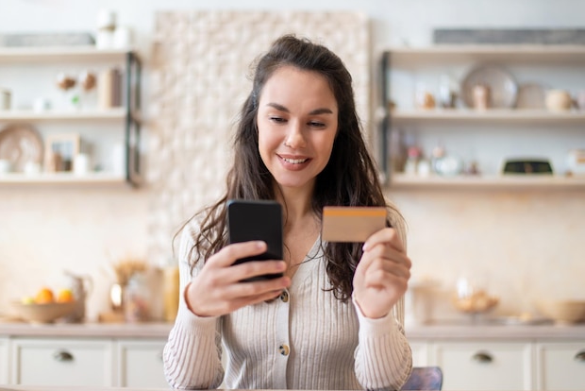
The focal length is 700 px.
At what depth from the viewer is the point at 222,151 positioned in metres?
3.67

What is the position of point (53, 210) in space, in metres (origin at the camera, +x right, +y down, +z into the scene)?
(-1.27, 0.08, 3.72)

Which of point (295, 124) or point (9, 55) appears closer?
point (295, 124)

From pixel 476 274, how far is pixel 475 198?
0.39 m

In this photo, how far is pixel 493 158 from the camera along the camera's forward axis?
3665 mm

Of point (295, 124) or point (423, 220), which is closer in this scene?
point (295, 124)

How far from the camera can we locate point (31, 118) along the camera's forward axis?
3572mm

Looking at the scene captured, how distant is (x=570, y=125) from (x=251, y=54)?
1711 mm

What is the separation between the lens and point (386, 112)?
348 centimetres

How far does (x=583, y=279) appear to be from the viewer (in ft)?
11.9

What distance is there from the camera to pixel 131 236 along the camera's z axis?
12.1 ft

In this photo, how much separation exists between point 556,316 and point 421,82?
1355 millimetres

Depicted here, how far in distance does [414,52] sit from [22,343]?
91.3 inches

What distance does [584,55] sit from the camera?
11.7 feet

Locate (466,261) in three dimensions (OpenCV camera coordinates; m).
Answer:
(0.90, 0.34, 3.64)

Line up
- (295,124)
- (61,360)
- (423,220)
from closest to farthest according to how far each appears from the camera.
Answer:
(295,124)
(61,360)
(423,220)

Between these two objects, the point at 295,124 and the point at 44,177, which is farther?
the point at 44,177

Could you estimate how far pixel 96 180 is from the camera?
3.48 meters

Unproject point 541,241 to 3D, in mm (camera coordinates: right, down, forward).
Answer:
(1290, 237, 3646)

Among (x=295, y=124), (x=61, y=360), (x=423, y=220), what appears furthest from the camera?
(x=423, y=220)

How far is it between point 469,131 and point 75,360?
2235 mm

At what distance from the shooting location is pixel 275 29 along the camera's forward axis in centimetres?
370

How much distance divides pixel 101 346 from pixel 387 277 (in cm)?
211
